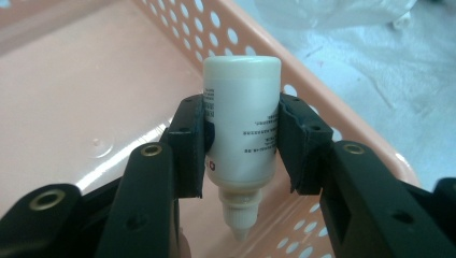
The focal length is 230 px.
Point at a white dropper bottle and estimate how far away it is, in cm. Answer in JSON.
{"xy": [241, 77], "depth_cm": 9.1}
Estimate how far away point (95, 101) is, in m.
0.180
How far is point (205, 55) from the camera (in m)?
0.167
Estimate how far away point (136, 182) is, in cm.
6.4
